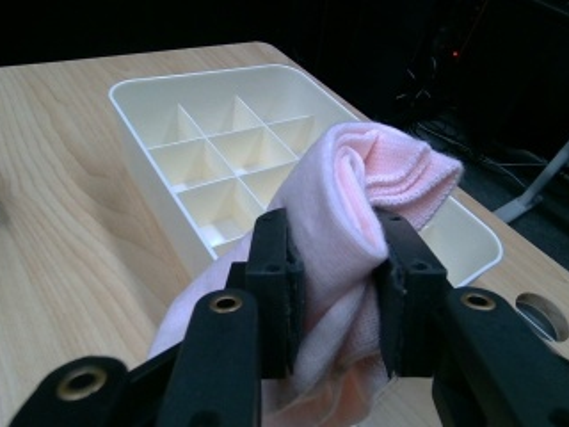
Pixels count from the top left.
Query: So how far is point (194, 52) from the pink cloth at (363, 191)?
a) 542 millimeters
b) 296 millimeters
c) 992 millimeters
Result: a) 542 millimeters
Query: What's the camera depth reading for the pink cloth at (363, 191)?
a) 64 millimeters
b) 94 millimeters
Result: b) 94 millimeters
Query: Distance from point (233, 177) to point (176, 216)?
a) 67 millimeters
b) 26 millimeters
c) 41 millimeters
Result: a) 67 millimeters
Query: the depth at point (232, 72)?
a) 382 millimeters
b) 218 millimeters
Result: a) 382 millimeters
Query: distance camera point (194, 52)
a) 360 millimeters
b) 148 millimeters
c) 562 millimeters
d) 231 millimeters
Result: c) 562 millimeters
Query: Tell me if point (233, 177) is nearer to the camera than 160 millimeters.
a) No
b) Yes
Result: a) No
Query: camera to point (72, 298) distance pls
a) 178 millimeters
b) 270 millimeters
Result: b) 270 millimeters
